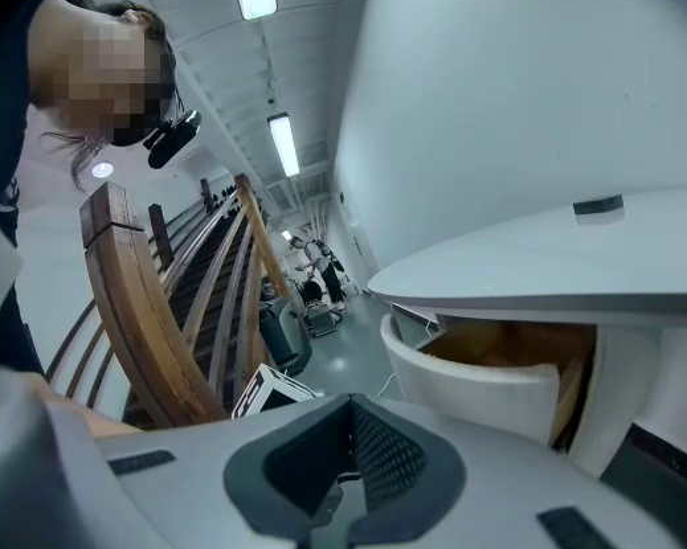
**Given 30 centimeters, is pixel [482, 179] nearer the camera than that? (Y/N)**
N.

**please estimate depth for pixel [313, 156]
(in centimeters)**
286.8 centimeters.

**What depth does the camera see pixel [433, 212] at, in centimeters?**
109.7 centimeters.

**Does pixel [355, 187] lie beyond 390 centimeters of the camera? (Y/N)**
N.

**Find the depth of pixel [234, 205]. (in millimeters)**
5553 millimeters.

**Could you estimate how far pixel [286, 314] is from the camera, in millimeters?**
1893 millimeters.

